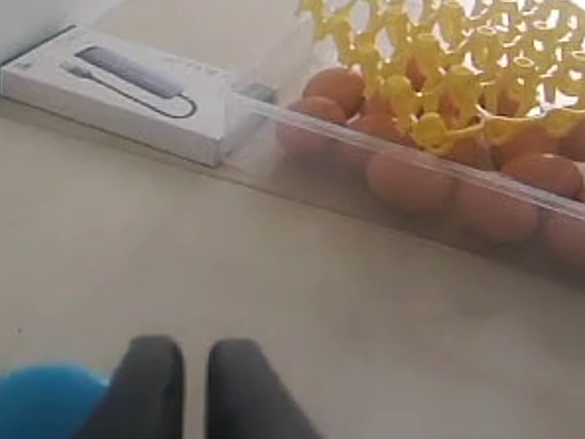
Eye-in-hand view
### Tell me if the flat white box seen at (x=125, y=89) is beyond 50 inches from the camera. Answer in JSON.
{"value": false}

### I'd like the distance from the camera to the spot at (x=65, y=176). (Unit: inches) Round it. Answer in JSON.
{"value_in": 24}

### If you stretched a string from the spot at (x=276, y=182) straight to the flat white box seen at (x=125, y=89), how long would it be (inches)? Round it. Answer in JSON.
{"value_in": 5}

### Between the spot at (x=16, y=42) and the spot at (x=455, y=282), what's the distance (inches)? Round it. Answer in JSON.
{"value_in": 13}

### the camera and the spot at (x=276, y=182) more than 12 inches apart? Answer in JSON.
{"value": true}

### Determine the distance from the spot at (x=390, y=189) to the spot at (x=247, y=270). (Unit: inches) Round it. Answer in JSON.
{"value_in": 4}

